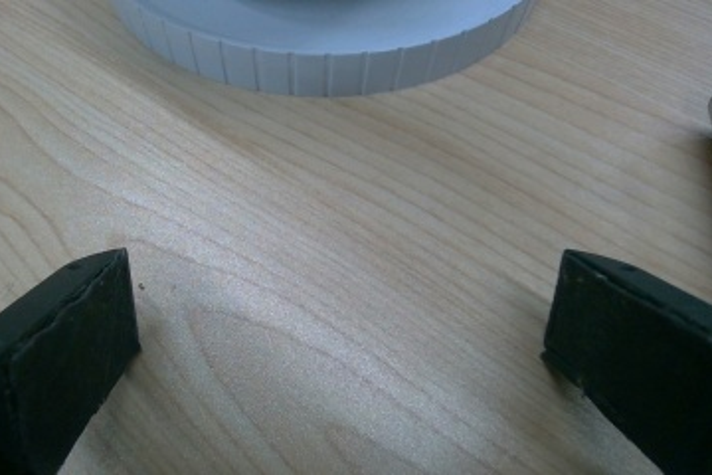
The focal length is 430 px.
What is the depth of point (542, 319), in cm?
9.8
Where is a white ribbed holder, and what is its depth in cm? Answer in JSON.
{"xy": [329, 48], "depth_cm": 11.9}
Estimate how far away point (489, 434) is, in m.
0.087
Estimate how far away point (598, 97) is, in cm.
12.9
